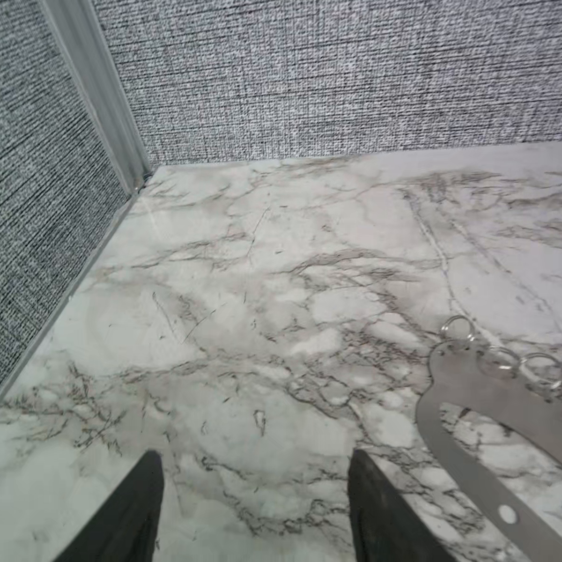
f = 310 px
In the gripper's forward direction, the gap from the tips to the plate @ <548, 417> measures 7.1 cm.
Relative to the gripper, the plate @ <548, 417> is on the right.
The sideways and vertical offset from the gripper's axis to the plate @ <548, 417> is 17.8 cm right and 6.0 cm down.
